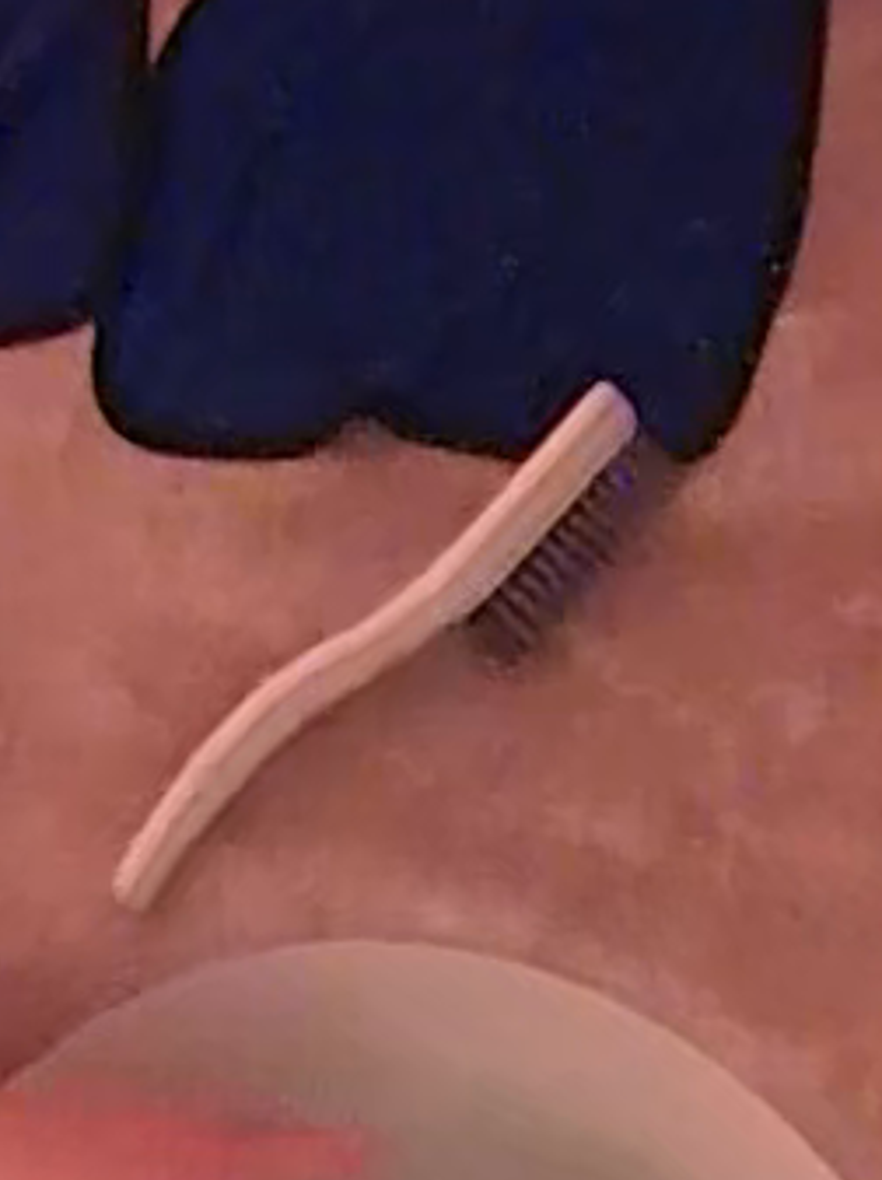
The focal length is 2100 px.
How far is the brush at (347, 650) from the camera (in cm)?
58.7
